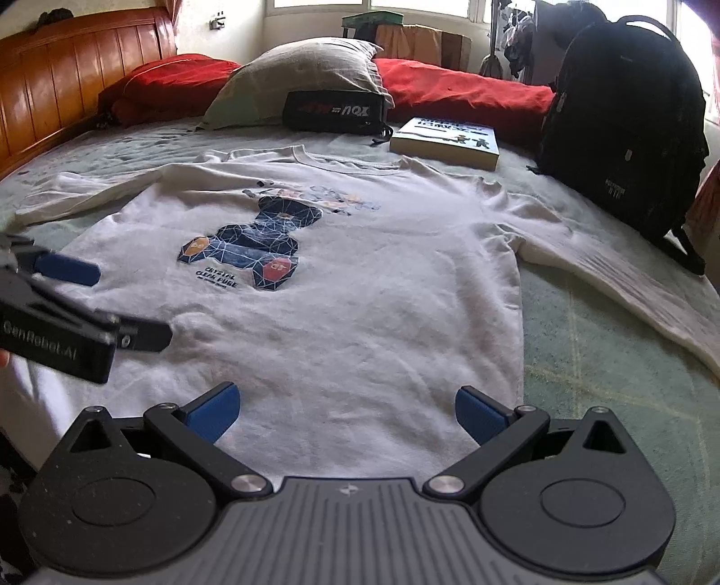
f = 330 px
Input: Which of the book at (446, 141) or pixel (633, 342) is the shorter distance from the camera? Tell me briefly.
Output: Pixel (633, 342), it seems.
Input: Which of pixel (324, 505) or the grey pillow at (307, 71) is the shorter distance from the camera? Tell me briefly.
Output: Pixel (324, 505), it seems.
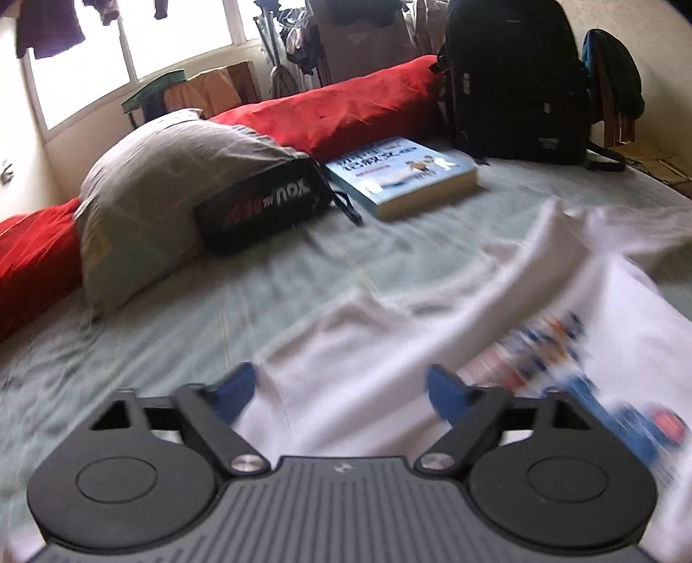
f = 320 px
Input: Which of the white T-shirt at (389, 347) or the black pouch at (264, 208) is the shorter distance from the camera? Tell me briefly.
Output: The white T-shirt, it seems.
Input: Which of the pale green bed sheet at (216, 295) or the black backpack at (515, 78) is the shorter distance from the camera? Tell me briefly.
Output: The pale green bed sheet, it seems.
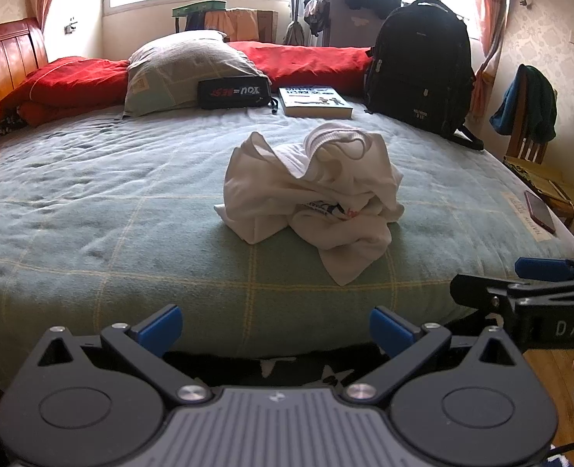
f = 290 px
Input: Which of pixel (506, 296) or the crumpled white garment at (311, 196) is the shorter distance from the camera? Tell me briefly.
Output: Pixel (506, 296), it seems.
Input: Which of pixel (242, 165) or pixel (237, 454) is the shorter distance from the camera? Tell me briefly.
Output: Pixel (237, 454), it seems.
